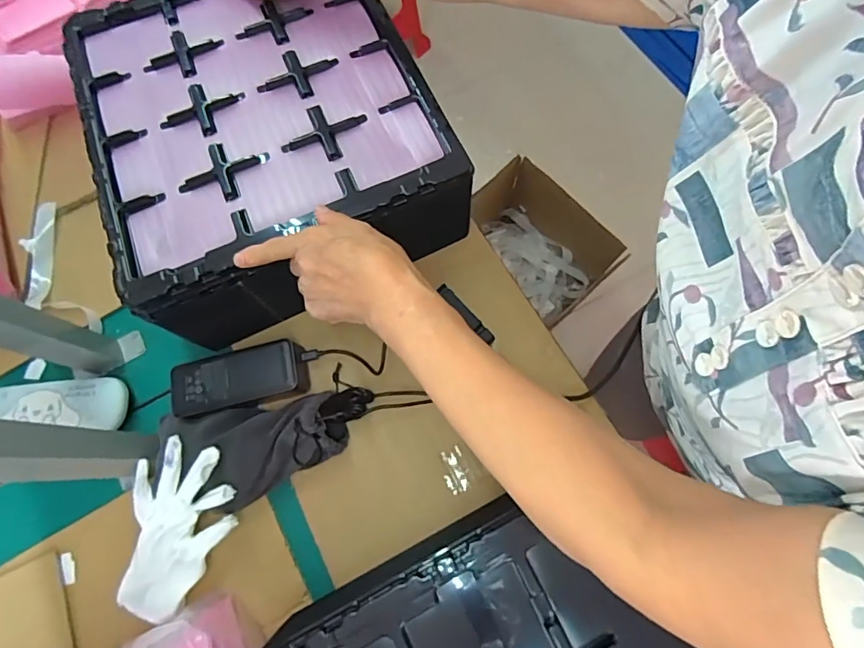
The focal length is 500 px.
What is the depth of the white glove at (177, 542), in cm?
46.0
